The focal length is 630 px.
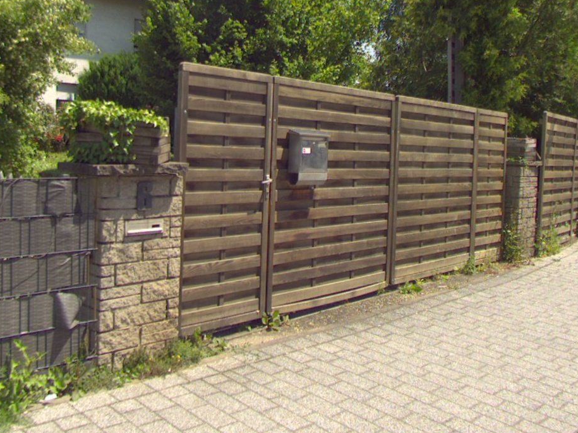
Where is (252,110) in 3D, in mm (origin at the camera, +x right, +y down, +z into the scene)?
(-268, -745, 4552)

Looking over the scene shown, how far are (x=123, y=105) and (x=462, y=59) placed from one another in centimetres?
628

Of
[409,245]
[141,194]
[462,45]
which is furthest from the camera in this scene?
[462,45]

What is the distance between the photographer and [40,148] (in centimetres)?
1934

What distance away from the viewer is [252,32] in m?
14.4

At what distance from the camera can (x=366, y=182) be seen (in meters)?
5.86

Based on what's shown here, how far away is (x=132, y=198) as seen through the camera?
3.69 m

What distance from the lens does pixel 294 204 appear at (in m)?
5.13

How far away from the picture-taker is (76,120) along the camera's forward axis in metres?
3.64

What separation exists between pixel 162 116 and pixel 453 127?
13.5 feet

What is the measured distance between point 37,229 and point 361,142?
3277 mm

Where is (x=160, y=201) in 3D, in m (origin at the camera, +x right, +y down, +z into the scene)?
(-0.81, -0.09, 3.89)

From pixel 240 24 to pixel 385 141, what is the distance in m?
8.16

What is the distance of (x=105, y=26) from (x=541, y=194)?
62.2 feet

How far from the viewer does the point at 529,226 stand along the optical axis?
335 inches

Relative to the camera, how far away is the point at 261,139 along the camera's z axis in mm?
4753

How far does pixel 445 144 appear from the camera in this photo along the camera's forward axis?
7.03 m

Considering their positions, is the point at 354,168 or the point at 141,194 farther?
the point at 354,168

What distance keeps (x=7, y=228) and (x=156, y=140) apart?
0.98 m

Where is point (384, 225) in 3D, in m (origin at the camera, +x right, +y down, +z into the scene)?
(0.89, 0.07, 6.15)

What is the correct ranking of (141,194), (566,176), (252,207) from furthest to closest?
(566,176) → (252,207) → (141,194)

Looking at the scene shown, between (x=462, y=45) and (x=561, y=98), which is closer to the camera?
(x=462, y=45)

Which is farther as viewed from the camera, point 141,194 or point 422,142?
point 422,142
